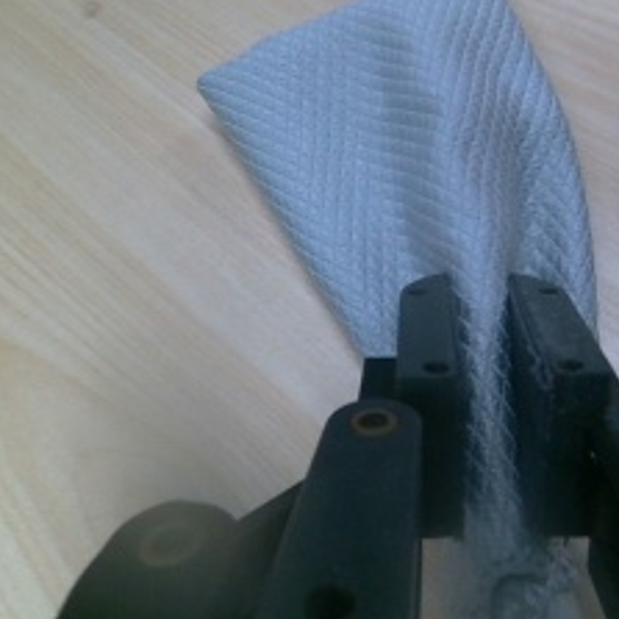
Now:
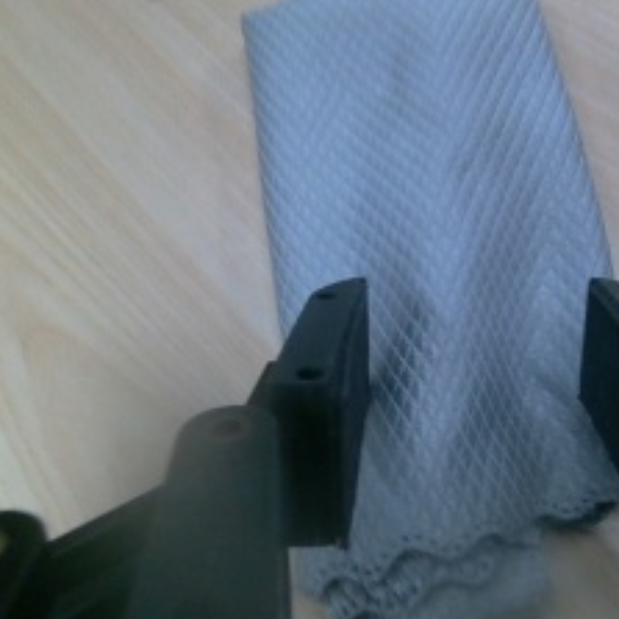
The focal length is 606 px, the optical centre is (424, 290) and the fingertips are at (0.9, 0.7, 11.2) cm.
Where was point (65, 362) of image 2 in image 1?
[23, 377]
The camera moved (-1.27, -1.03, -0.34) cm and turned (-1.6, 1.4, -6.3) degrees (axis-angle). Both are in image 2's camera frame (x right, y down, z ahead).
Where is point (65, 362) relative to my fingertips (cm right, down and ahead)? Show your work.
Match in image 1: (23, 377)
Lens distortion: small
Corrected for the turn = (23, 377) rotated by (1.6, -1.4, 6.3) degrees = (-4, 315)
Shift in x = -4 - 65 = -69 px
Pixels from centre = -4 - 424 = -428 px
Depth = (focal length * move right - pixels from centre * move ahead) / shift = (606 * (-1.27) - (-428) * (-0.34)) / (-69) = (-769.62 - 145.52) / (-69) = -915.14 / (-69) = 13.3 cm
Right of the camera = (x - centre x) * depth / focal length = (65 - 424) * 13.3 / 606 = -7.9 cm
Down from the camera = (y - centre y) * depth / focal length = (362 - 290) * 13.3 / 606 = 1.6 cm
Offset = (right, down, depth) - fingertips = (-7.9, 1.6, 13.3) - (0.9, 0.7, 11.2) = (-8.8, 0.9, 2.1) cm
Would closing now pinch that exact spot? no
